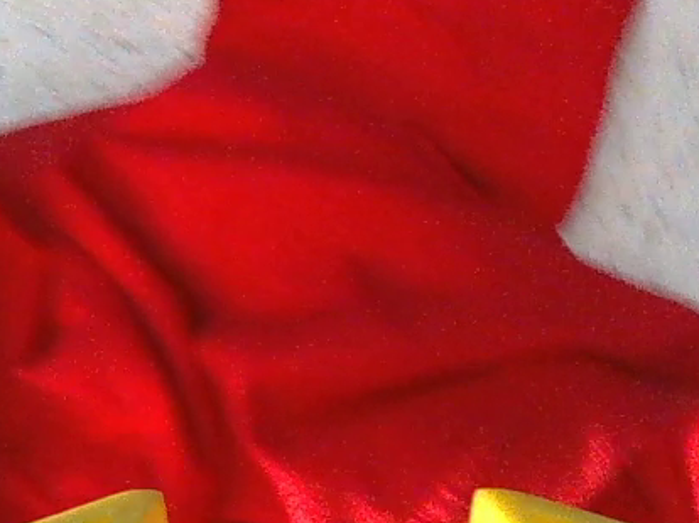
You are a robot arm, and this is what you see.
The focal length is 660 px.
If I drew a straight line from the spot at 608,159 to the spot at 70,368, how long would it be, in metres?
0.153 m
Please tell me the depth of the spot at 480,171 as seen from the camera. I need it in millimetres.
183 mm
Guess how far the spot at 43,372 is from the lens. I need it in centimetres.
14.8 cm
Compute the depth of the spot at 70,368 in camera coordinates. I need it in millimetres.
147 mm
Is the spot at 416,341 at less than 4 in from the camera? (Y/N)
N
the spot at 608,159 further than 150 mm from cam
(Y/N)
Y
